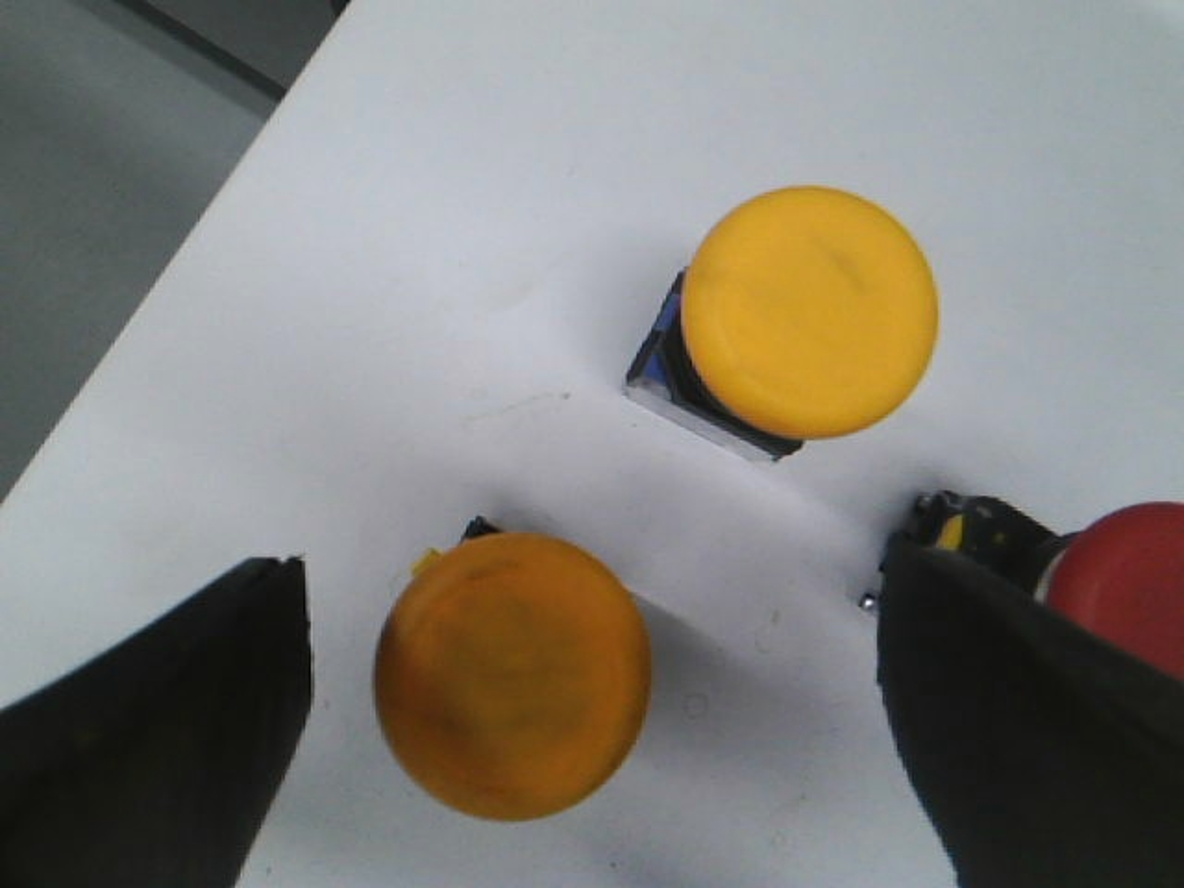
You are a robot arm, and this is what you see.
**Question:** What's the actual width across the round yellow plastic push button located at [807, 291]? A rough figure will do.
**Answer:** 38 millimeters

